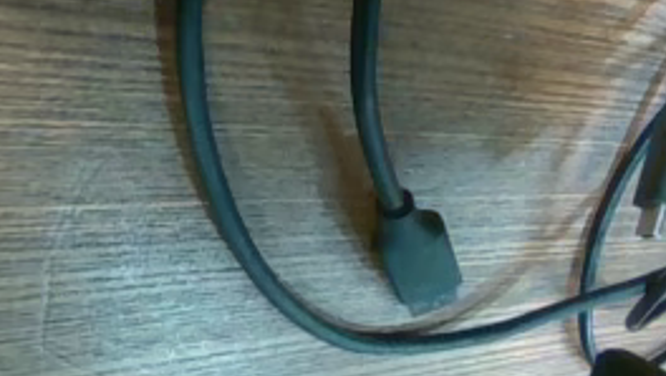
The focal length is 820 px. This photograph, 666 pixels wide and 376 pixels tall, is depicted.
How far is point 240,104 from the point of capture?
0.134 m

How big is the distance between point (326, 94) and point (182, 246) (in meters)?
0.037

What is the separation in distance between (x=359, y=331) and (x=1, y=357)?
0.083 meters

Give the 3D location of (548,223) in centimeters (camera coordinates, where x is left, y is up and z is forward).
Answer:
(-5.2, -0.8, 21.3)

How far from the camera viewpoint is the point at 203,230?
144 mm

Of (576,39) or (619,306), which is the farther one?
(619,306)

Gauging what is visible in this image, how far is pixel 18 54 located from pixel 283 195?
0.060 m

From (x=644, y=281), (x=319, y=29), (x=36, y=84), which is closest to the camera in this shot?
(x=36, y=84)

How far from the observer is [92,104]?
0.117m

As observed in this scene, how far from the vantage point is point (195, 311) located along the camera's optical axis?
0.155 metres

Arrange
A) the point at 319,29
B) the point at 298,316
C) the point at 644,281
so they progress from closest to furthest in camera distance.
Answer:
the point at 319,29, the point at 298,316, the point at 644,281

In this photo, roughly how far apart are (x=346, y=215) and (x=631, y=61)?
0.264 feet

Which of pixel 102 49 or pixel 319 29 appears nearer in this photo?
pixel 102 49

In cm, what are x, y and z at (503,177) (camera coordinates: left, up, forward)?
(-3.7, 0.3, 19.1)

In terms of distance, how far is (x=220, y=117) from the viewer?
0.437ft

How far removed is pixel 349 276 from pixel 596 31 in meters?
0.074

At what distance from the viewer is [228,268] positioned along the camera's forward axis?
0.154 meters

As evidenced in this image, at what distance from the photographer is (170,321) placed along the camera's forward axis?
15.2 cm

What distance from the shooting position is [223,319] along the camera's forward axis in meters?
0.160

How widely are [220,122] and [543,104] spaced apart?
82 mm

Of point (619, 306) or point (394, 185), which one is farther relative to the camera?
point (619, 306)

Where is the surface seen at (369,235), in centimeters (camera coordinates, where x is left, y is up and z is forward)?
(-0.7, -0.9, 17.2)

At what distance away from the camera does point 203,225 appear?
0.472ft
